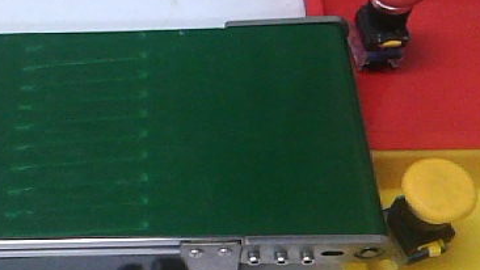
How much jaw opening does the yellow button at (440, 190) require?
~3.5 centimeters
